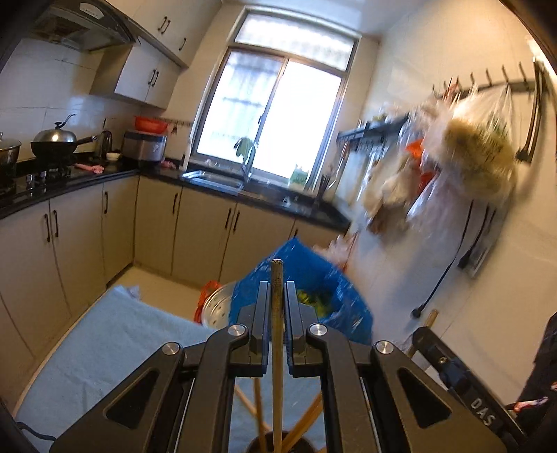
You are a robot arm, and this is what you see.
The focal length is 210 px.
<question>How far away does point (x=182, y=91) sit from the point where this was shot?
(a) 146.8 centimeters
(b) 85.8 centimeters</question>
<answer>a</answer>
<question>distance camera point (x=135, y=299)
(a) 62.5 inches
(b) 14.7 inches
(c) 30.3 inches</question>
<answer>b</answer>
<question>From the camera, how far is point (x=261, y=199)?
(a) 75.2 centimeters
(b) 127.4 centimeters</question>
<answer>b</answer>
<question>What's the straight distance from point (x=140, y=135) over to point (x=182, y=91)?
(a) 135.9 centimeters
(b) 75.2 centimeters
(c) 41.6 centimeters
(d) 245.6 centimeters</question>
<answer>b</answer>
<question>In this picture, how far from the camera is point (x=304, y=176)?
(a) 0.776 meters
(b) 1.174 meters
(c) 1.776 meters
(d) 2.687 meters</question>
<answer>c</answer>
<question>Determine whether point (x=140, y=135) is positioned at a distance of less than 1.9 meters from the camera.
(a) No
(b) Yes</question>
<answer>b</answer>
